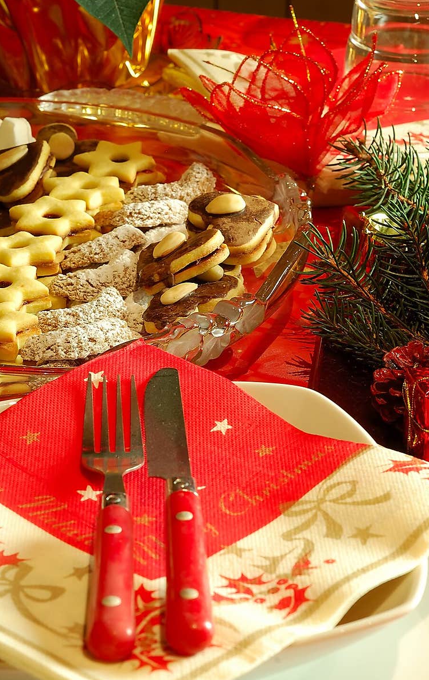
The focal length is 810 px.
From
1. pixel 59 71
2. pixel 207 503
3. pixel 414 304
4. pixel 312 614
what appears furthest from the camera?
pixel 59 71

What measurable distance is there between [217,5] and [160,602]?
2.00 meters

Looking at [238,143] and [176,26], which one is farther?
[176,26]

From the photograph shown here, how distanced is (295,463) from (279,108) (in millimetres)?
533

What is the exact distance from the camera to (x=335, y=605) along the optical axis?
31 centimetres

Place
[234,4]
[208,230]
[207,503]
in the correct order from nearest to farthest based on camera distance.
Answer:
[207,503] < [208,230] < [234,4]

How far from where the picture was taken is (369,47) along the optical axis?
901mm

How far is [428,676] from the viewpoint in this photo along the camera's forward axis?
0.31 m

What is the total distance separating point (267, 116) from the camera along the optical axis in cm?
85

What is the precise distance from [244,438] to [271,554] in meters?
0.09

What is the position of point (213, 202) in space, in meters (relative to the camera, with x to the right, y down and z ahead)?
(0.00, -0.13, 0.75)

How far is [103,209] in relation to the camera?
81 centimetres

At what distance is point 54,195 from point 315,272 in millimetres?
343

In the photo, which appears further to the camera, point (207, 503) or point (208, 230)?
point (208, 230)

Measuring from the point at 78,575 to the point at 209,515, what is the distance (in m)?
0.07

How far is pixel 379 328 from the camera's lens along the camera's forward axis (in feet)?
1.77

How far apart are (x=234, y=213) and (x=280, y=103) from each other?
0.18 metres

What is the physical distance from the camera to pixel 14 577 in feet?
1.05

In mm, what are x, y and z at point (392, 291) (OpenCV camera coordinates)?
(123, -33, 564)

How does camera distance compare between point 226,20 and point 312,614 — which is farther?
point 226,20

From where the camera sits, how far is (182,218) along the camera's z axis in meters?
0.77

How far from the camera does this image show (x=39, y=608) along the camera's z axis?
0.30 m

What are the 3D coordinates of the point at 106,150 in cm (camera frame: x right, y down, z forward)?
(-12, -21, 89)
